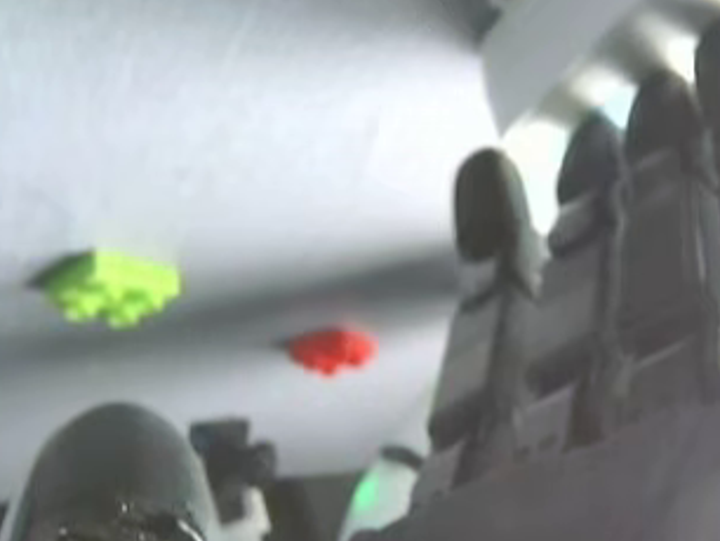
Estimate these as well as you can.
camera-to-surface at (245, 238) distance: 26 cm
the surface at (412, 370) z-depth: 45 cm
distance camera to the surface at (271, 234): 26 cm
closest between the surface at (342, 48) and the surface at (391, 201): The surface at (342, 48)
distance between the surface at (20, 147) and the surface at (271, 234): 8 cm
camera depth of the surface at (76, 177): 22 cm
